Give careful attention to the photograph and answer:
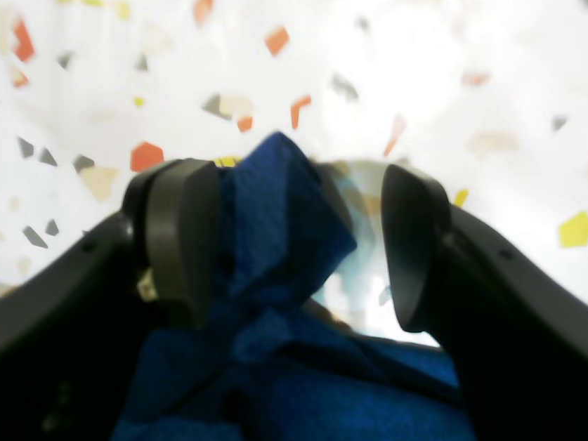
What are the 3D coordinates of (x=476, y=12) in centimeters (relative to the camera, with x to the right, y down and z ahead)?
(5.4, -6.1, 11.3)

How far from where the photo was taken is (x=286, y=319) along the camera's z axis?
121 millimetres

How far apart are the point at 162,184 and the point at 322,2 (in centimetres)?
7.9

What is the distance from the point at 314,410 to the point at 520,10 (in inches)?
5.51

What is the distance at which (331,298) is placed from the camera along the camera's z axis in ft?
0.433

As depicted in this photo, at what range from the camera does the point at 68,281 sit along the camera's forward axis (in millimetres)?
69

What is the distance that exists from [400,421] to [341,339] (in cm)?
3.5

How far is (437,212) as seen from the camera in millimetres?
81

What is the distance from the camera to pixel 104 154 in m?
0.146

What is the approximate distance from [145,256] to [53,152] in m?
0.098

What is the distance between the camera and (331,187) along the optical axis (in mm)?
131

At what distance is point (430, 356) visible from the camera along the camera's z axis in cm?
13.0

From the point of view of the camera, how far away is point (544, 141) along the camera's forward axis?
115 millimetres

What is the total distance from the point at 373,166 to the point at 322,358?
6.5 centimetres

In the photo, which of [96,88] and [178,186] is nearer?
[178,186]

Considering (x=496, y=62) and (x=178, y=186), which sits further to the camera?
(x=496, y=62)

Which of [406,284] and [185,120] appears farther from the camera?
[185,120]

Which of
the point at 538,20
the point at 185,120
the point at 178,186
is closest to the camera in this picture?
the point at 178,186

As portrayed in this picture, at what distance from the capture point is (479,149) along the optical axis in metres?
0.119

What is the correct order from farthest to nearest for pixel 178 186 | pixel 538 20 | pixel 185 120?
pixel 185 120
pixel 538 20
pixel 178 186

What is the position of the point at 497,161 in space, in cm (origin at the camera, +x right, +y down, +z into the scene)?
(6.3, -1.8, 11.9)

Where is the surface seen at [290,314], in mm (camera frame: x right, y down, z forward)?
(-1, 30, 121)
